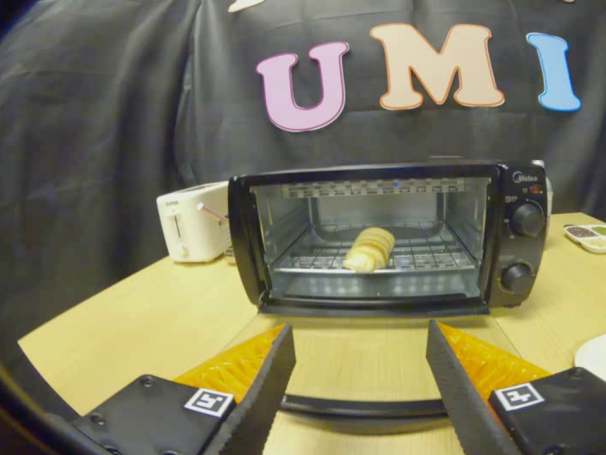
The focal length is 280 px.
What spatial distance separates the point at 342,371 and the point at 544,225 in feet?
0.909

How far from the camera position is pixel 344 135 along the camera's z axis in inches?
29.39

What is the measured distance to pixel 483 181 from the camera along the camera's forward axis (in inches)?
9.27

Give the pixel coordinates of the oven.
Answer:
(392, 238)

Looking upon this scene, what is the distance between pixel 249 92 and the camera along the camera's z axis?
79.6 cm

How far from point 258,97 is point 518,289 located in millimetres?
865

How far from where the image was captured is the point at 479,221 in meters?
0.268

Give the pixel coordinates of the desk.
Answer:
(150,320)

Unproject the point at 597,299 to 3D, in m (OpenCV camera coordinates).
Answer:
(0.421, 0.134, 0.227)

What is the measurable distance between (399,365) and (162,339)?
0.315m

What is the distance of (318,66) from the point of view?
0.695 m

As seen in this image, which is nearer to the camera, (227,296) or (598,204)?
(227,296)

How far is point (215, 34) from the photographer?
2.519 feet

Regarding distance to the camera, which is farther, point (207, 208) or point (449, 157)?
point (449, 157)

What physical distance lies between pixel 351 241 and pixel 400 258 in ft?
0.377

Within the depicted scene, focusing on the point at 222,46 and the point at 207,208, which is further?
the point at 222,46

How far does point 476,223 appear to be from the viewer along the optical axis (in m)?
0.281

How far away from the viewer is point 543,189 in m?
0.208

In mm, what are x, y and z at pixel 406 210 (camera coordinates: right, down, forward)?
(186, -35, 485)
